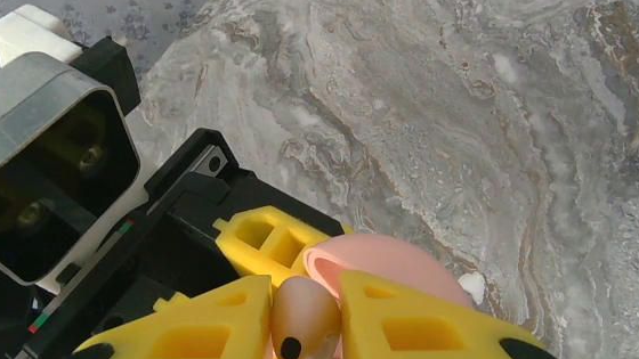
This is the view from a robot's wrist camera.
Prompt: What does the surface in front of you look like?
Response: It is a grey, marble-patterned surface with swirling white and brown veins.

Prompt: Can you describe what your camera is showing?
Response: Yellow gripper fingers close around a small, smooth, pale pinkish object with a dark spot, next to a rounded pink item and some black and silver equipment, over a grey marbled surface.

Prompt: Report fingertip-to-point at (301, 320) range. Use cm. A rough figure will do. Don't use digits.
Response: one centimetre

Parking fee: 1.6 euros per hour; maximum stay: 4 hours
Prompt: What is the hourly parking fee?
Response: 1.6 euros per hour

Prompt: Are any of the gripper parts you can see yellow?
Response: Yes, the gripper's fingers are yellow.

